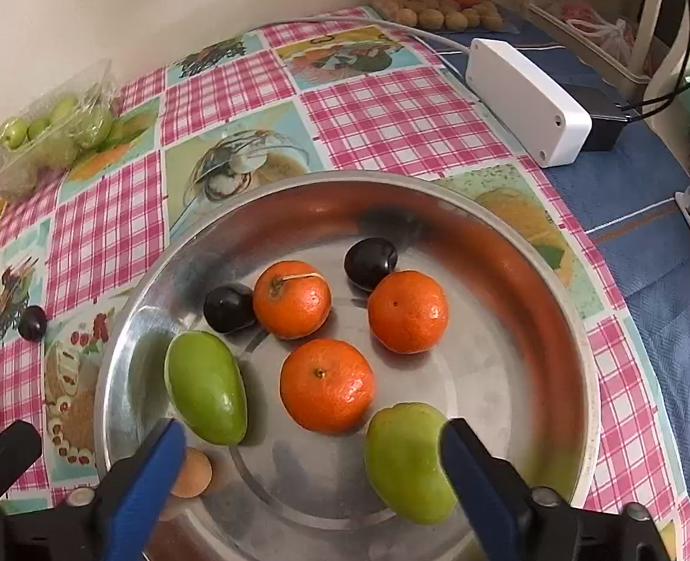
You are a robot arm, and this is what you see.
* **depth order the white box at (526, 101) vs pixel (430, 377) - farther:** the white box at (526, 101)
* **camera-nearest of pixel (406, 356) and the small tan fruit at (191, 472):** the small tan fruit at (191, 472)
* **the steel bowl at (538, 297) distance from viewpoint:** 15.0 cm
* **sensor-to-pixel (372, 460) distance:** 12.7 cm
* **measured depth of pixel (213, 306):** 16.8 cm
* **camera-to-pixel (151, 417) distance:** 15.7 cm
